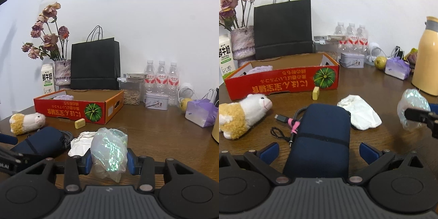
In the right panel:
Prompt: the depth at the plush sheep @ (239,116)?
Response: ~16.8 cm

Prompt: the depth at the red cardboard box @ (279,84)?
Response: ~30.6 cm

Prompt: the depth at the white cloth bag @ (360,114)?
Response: ~23.6 cm

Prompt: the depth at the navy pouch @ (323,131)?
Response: ~15.6 cm

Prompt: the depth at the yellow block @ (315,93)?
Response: ~29.0 cm

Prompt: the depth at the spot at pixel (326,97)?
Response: ~31.2 cm

